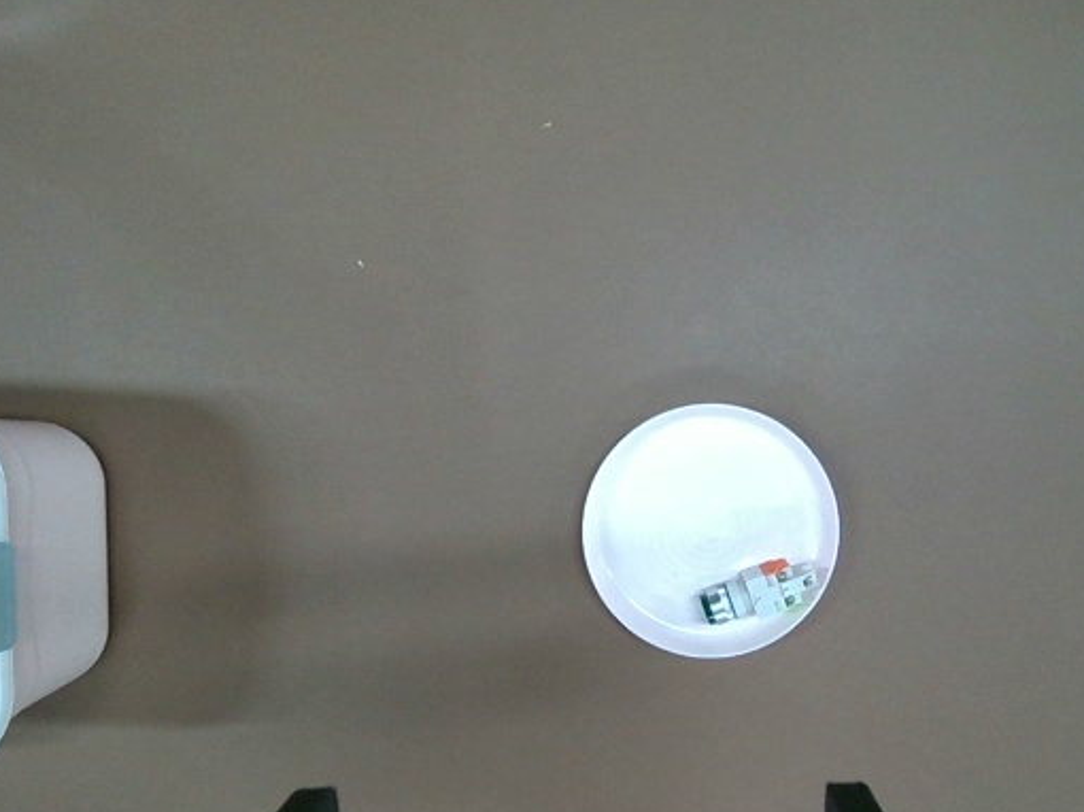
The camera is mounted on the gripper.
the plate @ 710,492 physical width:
18.5 centimetres
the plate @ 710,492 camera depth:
60.2 centimetres
